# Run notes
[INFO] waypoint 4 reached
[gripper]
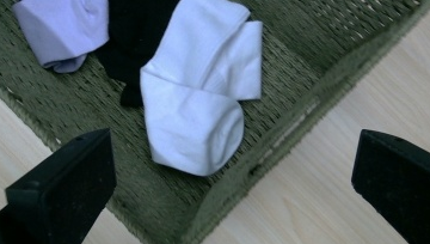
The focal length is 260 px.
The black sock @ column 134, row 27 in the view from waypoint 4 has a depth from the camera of 27.2 centimetres.
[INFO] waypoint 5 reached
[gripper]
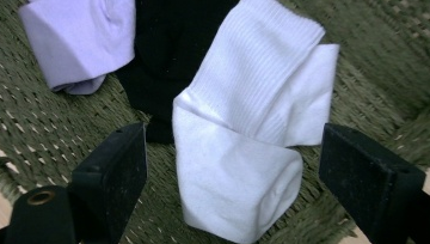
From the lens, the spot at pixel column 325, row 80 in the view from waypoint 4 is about 24.6 centimetres away.
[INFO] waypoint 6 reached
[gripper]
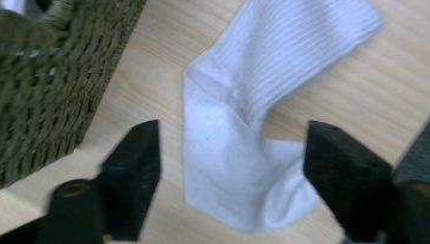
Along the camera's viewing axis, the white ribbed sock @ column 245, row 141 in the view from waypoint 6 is 16.9 centimetres out.
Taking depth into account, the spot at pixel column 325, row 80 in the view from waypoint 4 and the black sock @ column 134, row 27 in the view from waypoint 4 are 20.0 centimetres apart.
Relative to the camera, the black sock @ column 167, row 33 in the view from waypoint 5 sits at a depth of 21.1 centimetres.
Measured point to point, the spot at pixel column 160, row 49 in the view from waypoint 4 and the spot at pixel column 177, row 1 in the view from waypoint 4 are 6.1 centimetres apart.
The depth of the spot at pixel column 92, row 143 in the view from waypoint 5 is 20.6 centimetres.
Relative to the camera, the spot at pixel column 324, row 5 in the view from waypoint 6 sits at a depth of 16.6 centimetres.
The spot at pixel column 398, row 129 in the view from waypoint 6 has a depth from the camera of 18.2 centimetres.
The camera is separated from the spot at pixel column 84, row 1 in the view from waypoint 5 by 21.7 centimetres.
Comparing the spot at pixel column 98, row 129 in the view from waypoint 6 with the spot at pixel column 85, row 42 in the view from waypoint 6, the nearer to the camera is the spot at pixel column 85, row 42 in the view from waypoint 6.
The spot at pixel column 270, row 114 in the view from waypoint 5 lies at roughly 18.8 centimetres from the camera.
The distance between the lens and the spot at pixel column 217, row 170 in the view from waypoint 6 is 17.6 centimetres.
